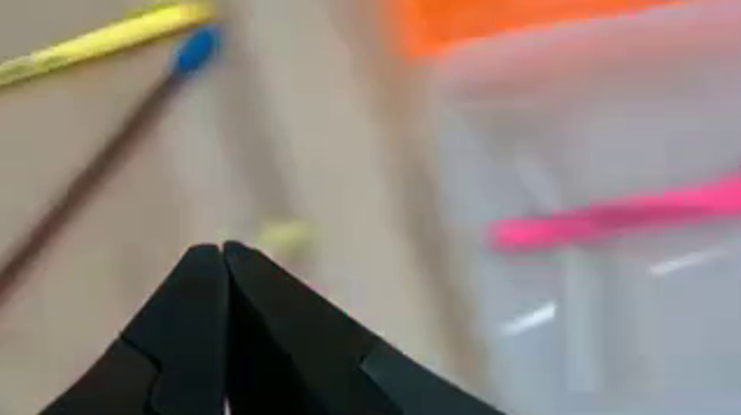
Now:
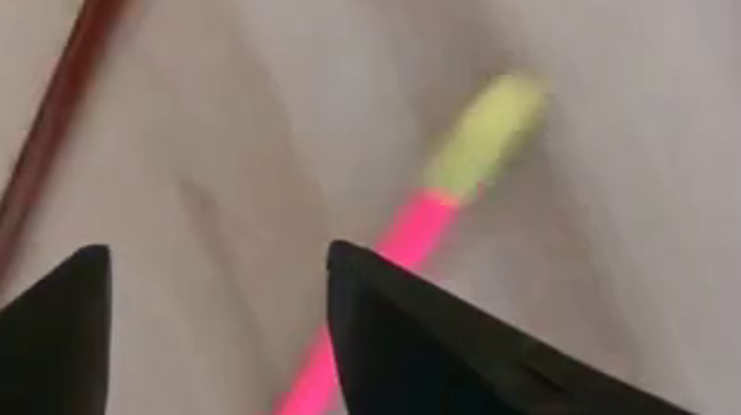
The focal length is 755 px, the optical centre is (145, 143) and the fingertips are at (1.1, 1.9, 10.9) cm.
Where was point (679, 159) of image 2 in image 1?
[364, 269]
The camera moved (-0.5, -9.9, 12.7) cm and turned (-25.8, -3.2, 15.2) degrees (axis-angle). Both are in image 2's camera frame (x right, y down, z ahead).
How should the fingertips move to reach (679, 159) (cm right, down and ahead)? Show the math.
Same point in image 1: (364, 269)
Lens distortion: small
Corrected for the turn = (364, 269) rotated by (25.8, 3.2, -15.2) degrees = (402, -149)
Parallax in y = -149 - 159 = -308 px
Pixels from centre = -149 - 143 = -292 px
Depth = (focal length · move down - pixels from centre · move ahead) / parallax = (755 · (-9.9) - (-292) · 12.7) / (-308) = (-7474.5 - (-3708.4)) / (-308) = -3766.1 / (-308) = 12.2 cm
Right of the camera = (x - centre x) · depth / focal length = (679 - 145) · 12.2 / 755 = 8.6 cm
Down from the camera = (y - centre y) · depth / focal length = (159 - 143) · 12.2 / 755 = 0.3 cm
Offset = (right, down, depth) - fingertips = (8.6, 0.3, 12.2) - (1.1, 1.9, 10.9) = (7.5, -1.6, 1.3) cm
If I closed now, would that point be between the fingertips? no
